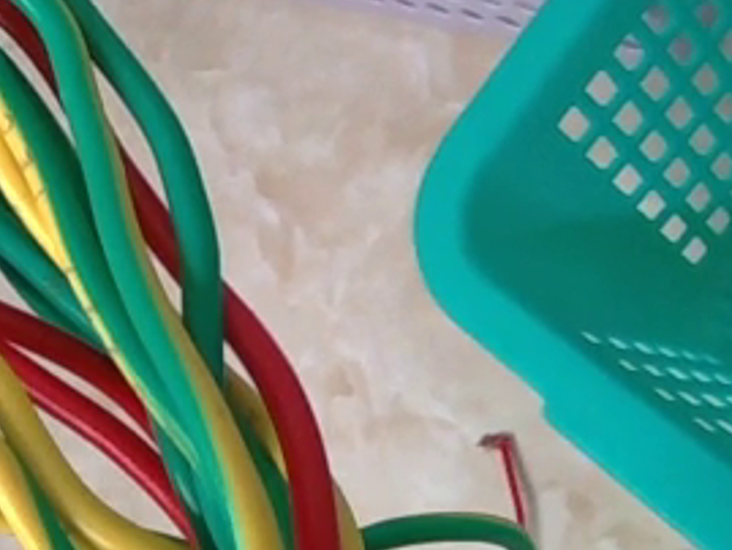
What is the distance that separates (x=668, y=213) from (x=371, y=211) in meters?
0.129

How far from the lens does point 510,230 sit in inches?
10.03

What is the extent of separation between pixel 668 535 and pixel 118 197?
0.836 ft

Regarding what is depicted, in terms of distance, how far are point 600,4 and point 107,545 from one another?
199 mm

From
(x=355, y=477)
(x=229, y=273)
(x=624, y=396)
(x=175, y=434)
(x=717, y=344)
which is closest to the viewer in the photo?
(x=175, y=434)

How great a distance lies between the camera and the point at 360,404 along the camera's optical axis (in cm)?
36.8

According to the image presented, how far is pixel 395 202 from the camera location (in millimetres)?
389

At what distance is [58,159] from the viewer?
0.278ft

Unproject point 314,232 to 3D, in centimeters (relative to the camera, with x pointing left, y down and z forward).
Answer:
(2.0, -1.6, 40.4)

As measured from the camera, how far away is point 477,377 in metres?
0.349

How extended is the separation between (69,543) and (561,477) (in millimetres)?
258

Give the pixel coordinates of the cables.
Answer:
(85, 374)

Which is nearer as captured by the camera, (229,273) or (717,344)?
(717,344)

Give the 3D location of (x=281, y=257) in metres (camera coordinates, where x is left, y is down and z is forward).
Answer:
(0.032, -0.006, 0.407)

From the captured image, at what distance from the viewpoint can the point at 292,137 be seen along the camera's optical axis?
16.74 inches

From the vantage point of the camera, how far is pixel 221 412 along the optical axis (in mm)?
80

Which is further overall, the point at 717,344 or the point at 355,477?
the point at 355,477

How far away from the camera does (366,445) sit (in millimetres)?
362
